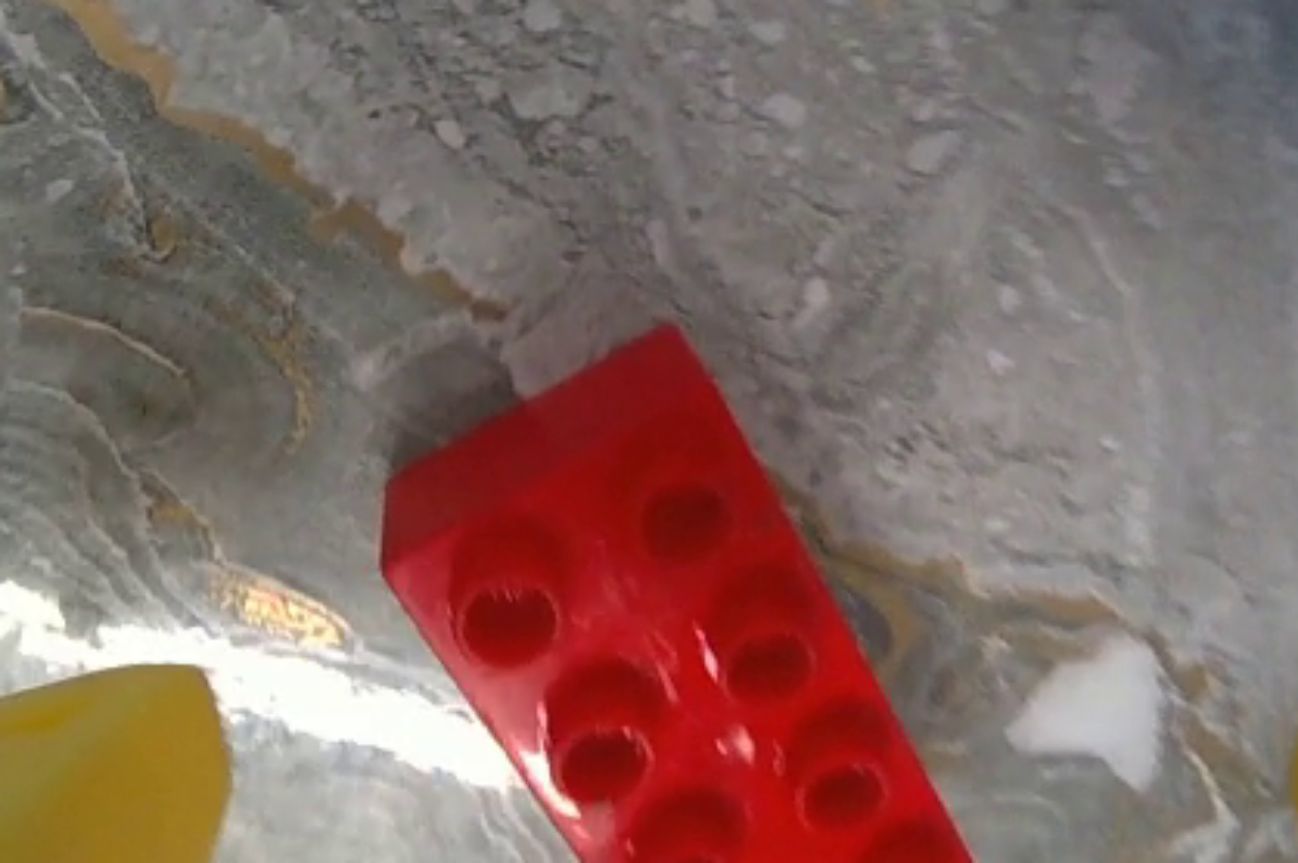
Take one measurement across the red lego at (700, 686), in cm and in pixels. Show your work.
Actual size ≈ 3.1 cm
Opposite edges: (529, 783), (835, 611)
Size in pixels = √((835 - 529)² + (783 - 611)²) = 351 px
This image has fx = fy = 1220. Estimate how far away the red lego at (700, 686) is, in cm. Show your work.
Depth = focal length · actual size / size in pixels = 1220 · 3.1 / 351 = 10.8 cm
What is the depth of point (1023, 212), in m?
0.126
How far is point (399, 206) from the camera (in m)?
0.111
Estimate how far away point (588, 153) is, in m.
0.114
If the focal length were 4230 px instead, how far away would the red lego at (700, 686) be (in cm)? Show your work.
Depth = focal length · actual size / size in pixels = 4230 · 3.1 / 351 = 37.4 cm
